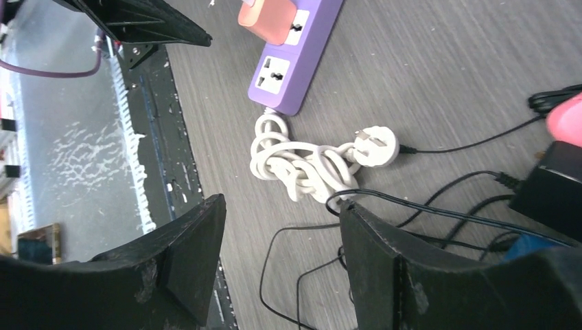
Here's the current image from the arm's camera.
### How far is the black adapter located at [546, 199] from my fingertips in inches?
6.3

### What's the sideways correction so the jaws line up with the pink plug located at [564, 118] in inches?
right: 6.9

### I need the approach-axis distance from the fingertips to the pink plug located at [564, 118]. I need it in inches.
2.3

